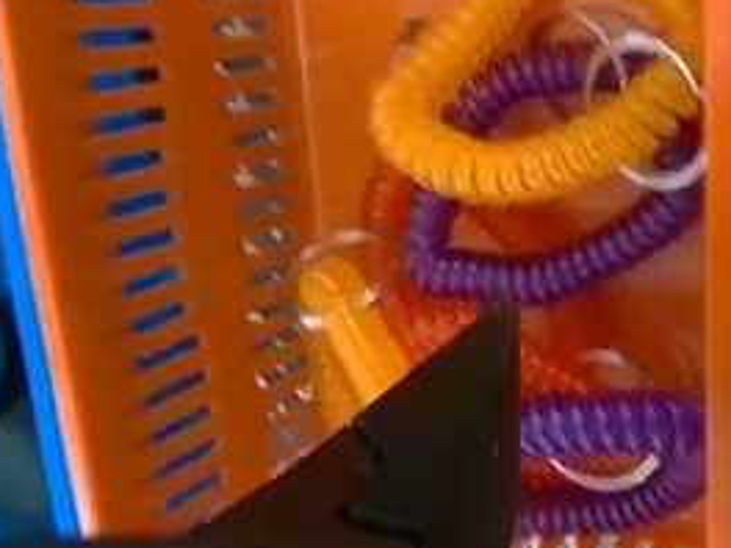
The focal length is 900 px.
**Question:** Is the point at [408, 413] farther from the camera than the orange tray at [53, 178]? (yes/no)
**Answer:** no

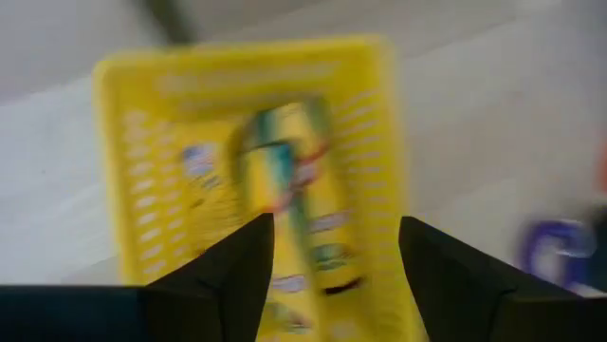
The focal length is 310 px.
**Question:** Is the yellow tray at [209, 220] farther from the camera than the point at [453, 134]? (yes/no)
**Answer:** no

